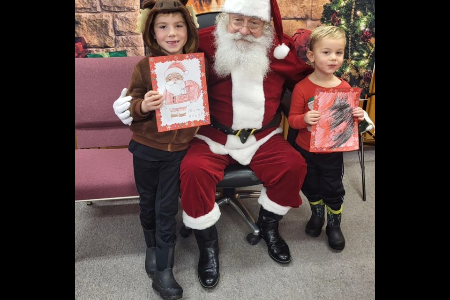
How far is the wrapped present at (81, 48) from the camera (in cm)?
231.4
